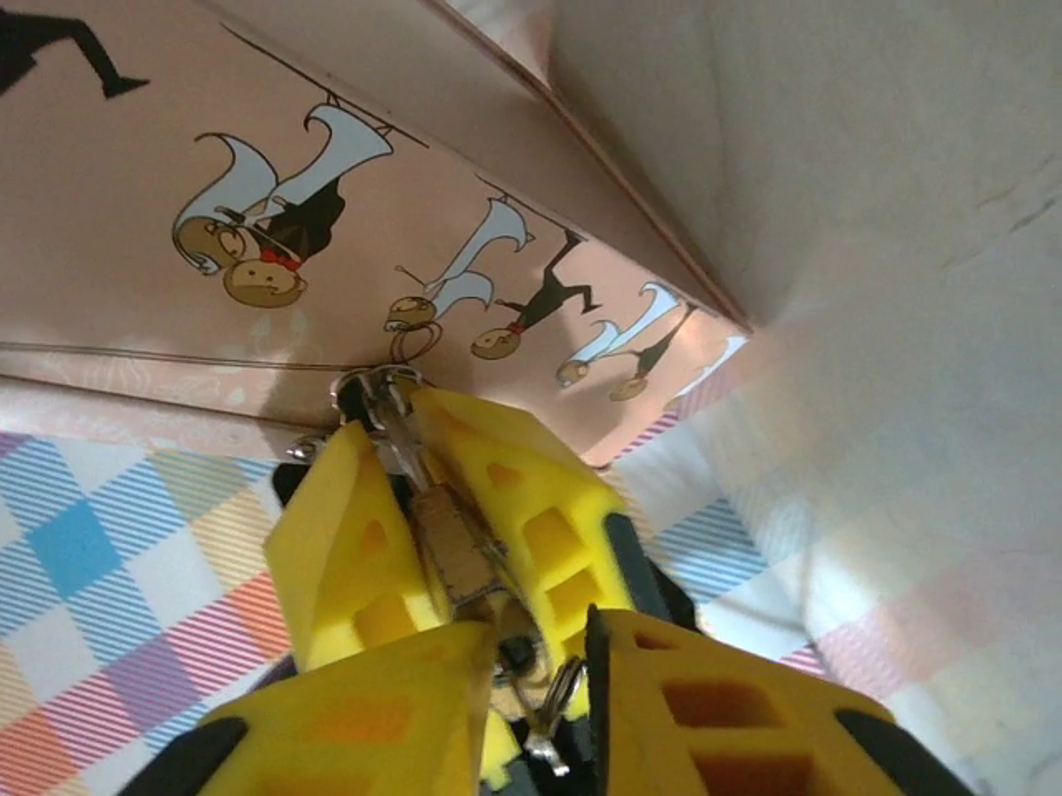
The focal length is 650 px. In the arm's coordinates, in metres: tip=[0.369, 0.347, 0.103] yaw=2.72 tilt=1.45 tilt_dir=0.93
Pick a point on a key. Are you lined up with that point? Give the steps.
Key: pixel (518, 650)
Going straight down, the gripper lands at: (533, 645)
Gap right in the picture ≈ 0.002 m
Gap up in the picture ≈ -0.004 m
Picture right, in the arm's axes = (cos(yaw), sin(yaw)) = (cos(2.72), sin(2.72)) = (-0.912, 0.409)
Picture up, in the arm's axes = (-sin(yaw), cos(yaw)) = (-0.409, -0.912)
Move = gap right × picture right + gap up × picture up = 0.002 × (-0.912, 0.409) + (-0.004) × (-0.409, -0.912) = (0.000, 0.004) m
New position = tip + move = (0.369, 0.347) + (0.000, 0.004) = (0.369, 0.351) m
Distance to move = √(0.000² + 0.004²) = 0.004 m
Lined up (within 0.02 m)? 0.004 < 0.02, so yes
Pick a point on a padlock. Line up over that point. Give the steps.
Padlock: pixel (457, 548)
Going straight down, the gripper lands at: (533, 645)
Gap right in the picture ≈ -0.016 m
Gap up in the picture ≈ -0.008 m, ignoring height (the point only appears above the landing spot because of the viewpoint)
Picture right, in the arm's axes = (cos(yaw), sin(yaw)) = (cos(2.72), sin(2.72)) = (-0.912, 0.409)
Picture up, in the arm's axes = (-sin(yaw), cos(yaw)) = (-0.409, -0.912)
Move = gap right × picture right + gap up × picture up = -0.016 × (-0.912, 0.409) + (-0.008) × (-0.409, -0.912) = (0.018, 0.001) m
New position = tip + move = (0.369, 0.347) + (0.018, 0.001) = (0.387, 0.348) m
Distance to move = √(0.018² + 0.001²) = 0.018 m
Lined up before moving (within 0.02 m)? 0.018 < 0.02, so yes
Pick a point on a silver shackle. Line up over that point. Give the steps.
Silver shackle: pixel (374, 398)
Going straight down, the gripper lands at: (533, 645)
Gap right in the picture ≈ -0.039 m
Gap up in the picture ≈ -0.053 m, ignoring height (the point only appears above the landing spot because of the viewpoint)
Picture right, in the arm's axes = (cos(yaw), sin(yaw)) = (cos(2.72), sin(2.72)) = (-0.912, 0.409)
Picture up, in the arm's axes = (-sin(yaw), cos(yaw)) = (-0.409, -0.912)
Move = gap right × picture right + gap up × picture up = -0.039 × (-0.912, 0.409) + (-0.053) × (-0.409, -0.912) = (0.057, 0.032) m
New position = tip + move = (0.369, 0.347) + (0.057, 0.032) = (0.426, 0.379) m
Distance to move = √(0.057² + 0.032²) = 0.065 m
Lined up before moving (within 0.02 m)? 0.065 ≥ 0.02, so no
